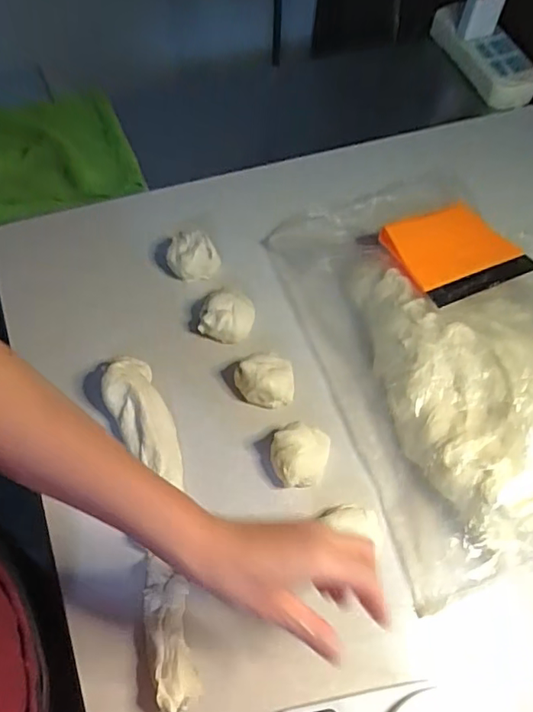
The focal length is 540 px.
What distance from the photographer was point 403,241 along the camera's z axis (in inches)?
26.69

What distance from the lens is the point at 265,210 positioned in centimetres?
78.6

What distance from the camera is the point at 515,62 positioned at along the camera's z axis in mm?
970

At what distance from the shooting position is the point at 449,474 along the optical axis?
50.4cm

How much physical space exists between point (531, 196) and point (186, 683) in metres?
0.755

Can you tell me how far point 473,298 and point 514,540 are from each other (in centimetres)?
27.1

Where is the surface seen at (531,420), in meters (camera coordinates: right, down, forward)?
(0.249, 0.065, 0.510)

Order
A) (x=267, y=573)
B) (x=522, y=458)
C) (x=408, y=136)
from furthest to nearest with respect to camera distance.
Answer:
(x=408, y=136) → (x=522, y=458) → (x=267, y=573)

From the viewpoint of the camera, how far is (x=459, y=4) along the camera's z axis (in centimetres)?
107.1

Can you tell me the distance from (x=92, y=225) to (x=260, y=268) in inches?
8.97

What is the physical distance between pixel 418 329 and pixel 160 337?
0.288 meters

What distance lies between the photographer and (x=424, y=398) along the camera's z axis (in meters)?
0.548

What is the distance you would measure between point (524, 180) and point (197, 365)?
539 millimetres

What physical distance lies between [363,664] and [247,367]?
1.030 ft

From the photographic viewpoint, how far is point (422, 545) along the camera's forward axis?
496 millimetres

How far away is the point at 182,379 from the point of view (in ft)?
2.015

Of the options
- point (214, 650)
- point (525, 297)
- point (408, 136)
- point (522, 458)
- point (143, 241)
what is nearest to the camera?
point (214, 650)

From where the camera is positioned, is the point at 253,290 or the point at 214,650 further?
the point at 253,290

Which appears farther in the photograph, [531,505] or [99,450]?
[531,505]

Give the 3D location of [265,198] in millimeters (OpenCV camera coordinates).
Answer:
(-2, -197, 801)

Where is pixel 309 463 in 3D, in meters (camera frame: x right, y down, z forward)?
(0.043, 0.111, 0.528)

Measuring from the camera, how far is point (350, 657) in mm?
434
